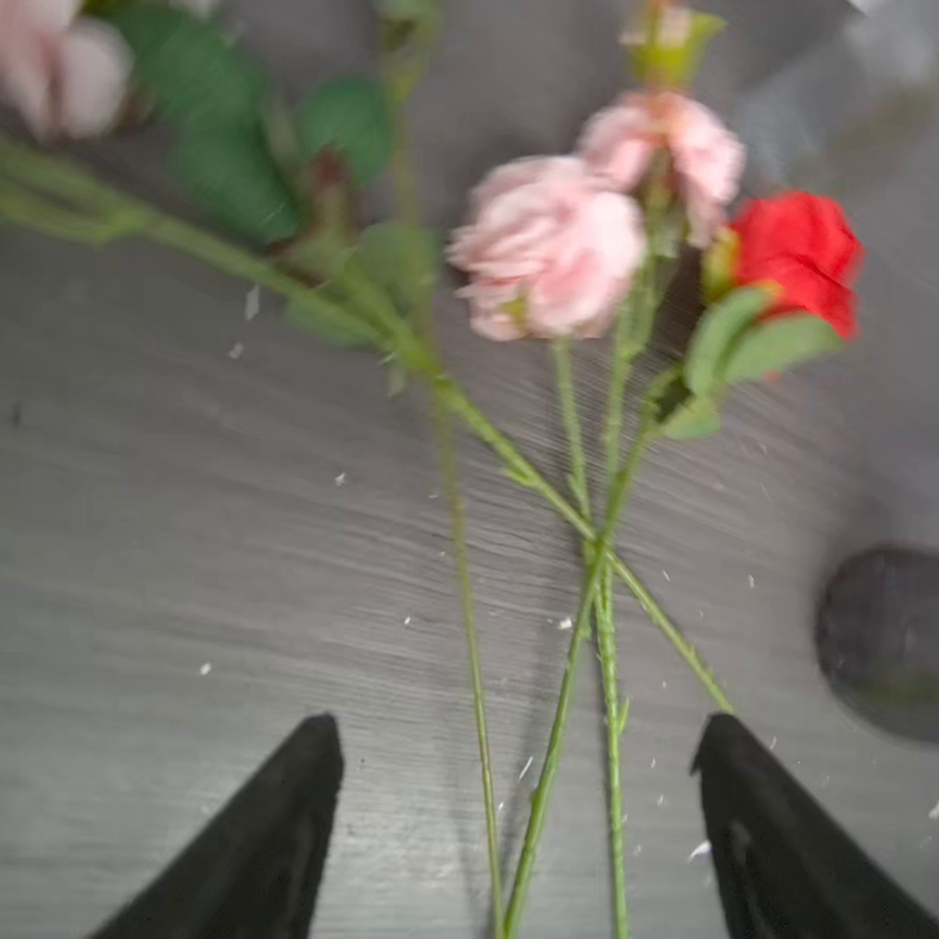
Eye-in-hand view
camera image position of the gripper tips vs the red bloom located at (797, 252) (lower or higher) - lower
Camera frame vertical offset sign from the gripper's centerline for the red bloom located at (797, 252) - up
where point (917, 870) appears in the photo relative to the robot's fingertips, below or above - below
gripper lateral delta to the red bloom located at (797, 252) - 5.3 inches right
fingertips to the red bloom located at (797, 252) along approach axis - 7.6 inches
